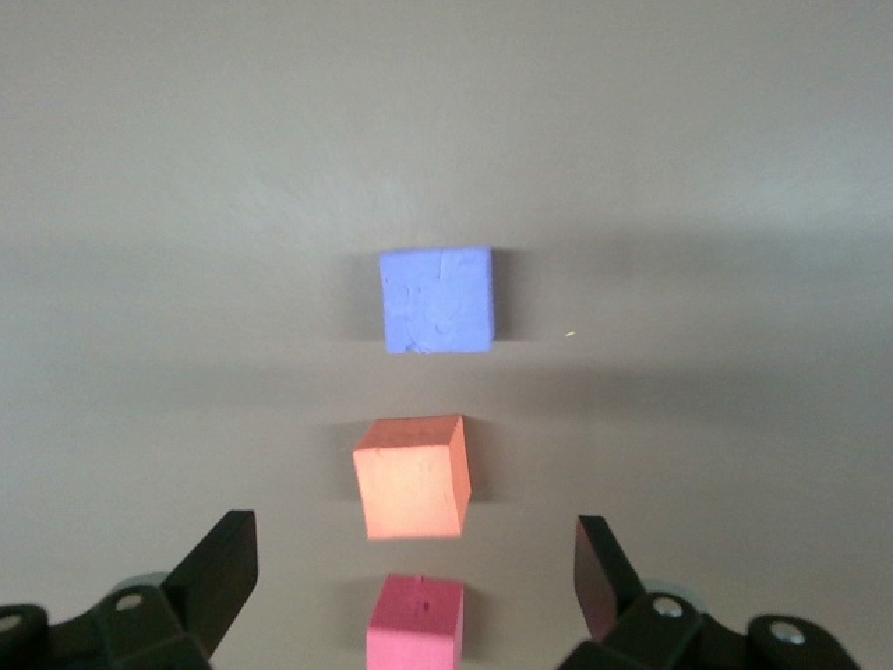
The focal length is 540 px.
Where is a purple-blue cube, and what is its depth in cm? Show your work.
Location: (436, 289)
Edge pixels: (383, 302), (491, 299)
Size in the image = √((491 - 383)² + (302 - 299)²) = 108 px
Physical size ≈ 6.2 cm
Depth = focal length · physical size / size in the image = 540 · 6.2 / 108 = 31.0 cm
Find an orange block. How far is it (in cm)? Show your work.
Location: (410, 461)
Edge pixels: (408, 419), (415, 536)
Size in the image = √((415 - 408)² + (536 - 419)²) = 117 px
Physical size ≈ 7.7 cm
Depth = focal length · physical size / size in the image = 540 · 7.7 / 117 = 35.5 cm
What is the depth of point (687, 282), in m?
0.347
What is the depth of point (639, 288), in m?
0.351
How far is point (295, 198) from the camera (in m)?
0.365
